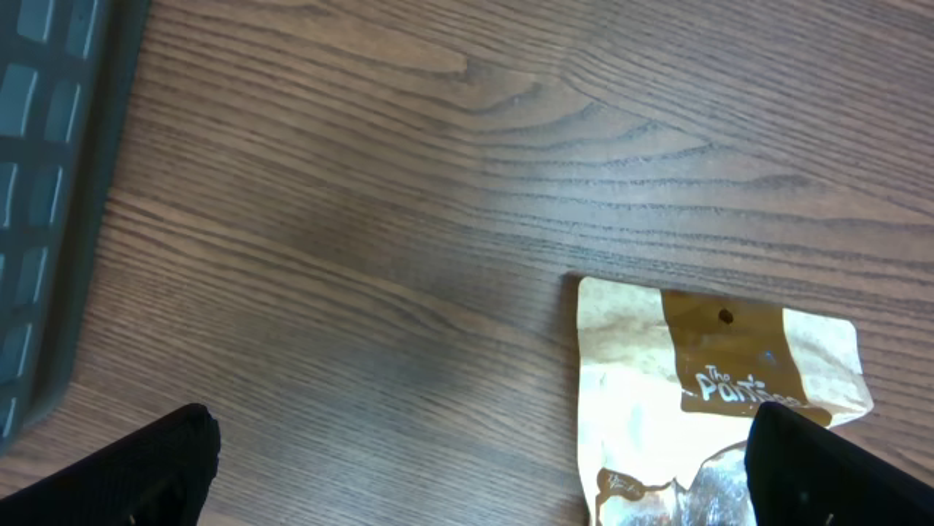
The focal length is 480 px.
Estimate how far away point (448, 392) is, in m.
0.263
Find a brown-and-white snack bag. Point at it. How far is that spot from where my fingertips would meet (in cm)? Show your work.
Where the fingertips would meet: pixel (464, 432), depth ≈ 9.5 cm
Brown-and-white snack bag: pixel (689, 355), depth ≈ 24.2 cm
Ahead = object depth - fingertip depth = 24.2 - 9.5 = 14.7 cm
Right of the fingertips ≈ 11.3 cm
Down from the fingertips ≈ 1.3 cm
Total distance = sqrt(ahead^2 + right^2 + down^2) = sqrt(14.7^2 + 11.3^2 + 1.3^2) = 18.6 cm
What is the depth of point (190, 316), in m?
0.260
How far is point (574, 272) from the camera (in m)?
0.255
